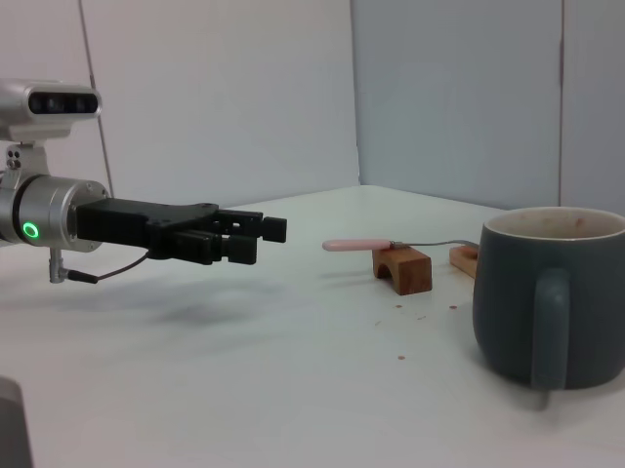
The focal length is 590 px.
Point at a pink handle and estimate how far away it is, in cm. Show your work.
Location: (358, 244)
Opposite edges: (322, 246), (391, 244)
Span in the image = sqrt((391 - 322)^2 + (246 - 244)^2) = 69 px
Real span: about 6.0 cm
Distance = focal length * real span / span in the image = 590 * 6.0 / 69 = 51.3 cm
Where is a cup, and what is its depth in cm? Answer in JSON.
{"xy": [550, 294], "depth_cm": 29.4}
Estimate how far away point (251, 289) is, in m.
0.538
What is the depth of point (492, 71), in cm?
73.5
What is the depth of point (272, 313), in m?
0.475
